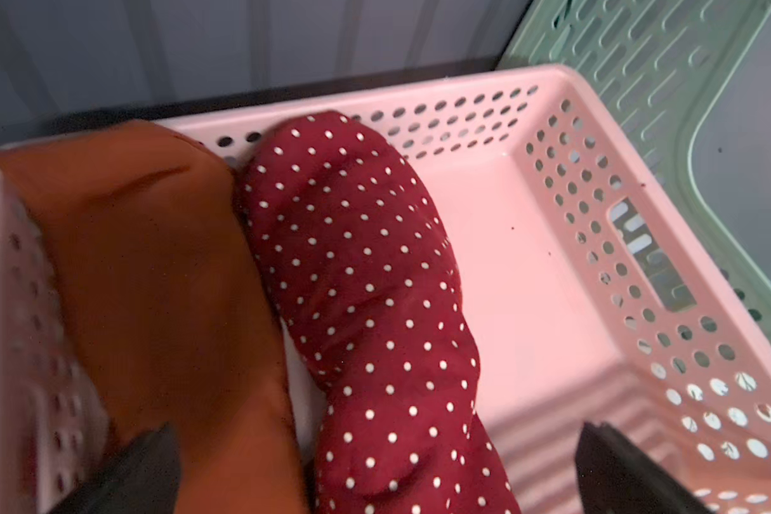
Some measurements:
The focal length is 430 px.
the rust-orange roll @ <158, 275> side relative to gripper (left/right) - left
fingertips → the dark red polka-dot roll @ <357, 288> - 4.0in
remaining stroke from fingertips to the rust-orange roll @ <158, 275> - 4.0in
